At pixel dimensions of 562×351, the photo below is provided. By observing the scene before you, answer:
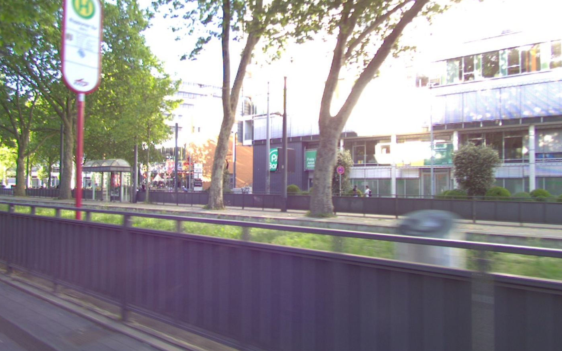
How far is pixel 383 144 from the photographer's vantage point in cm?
4245

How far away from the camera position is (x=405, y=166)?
40.2 meters

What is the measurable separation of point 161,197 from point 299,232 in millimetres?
16001

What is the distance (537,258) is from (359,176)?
114 ft

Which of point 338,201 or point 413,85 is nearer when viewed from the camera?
point 338,201

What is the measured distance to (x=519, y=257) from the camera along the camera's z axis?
29.4 feet

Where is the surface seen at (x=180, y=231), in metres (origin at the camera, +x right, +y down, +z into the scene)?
(-3.19, 1.72, 12.40)

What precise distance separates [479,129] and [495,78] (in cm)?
440

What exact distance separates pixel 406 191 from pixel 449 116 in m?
8.05

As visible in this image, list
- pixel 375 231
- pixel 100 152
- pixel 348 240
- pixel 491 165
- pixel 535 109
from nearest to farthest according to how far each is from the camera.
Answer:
pixel 348 240 < pixel 375 231 < pixel 491 165 < pixel 535 109 < pixel 100 152

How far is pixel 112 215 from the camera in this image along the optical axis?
18.0 metres

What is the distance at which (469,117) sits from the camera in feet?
119

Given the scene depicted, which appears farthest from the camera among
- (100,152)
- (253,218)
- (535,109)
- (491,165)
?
(100,152)

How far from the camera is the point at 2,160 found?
73.9m

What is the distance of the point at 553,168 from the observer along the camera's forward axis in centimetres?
3452

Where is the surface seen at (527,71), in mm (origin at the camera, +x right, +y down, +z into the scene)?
(19745, -8175, 34475)

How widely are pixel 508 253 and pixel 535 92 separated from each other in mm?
29603

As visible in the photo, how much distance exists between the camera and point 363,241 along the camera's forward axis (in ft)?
36.3

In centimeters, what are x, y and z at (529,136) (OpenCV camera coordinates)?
(2046, -318, 3553)

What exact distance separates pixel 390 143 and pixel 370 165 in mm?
4390

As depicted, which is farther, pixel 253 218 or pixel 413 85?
pixel 413 85

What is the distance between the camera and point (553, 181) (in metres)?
34.6
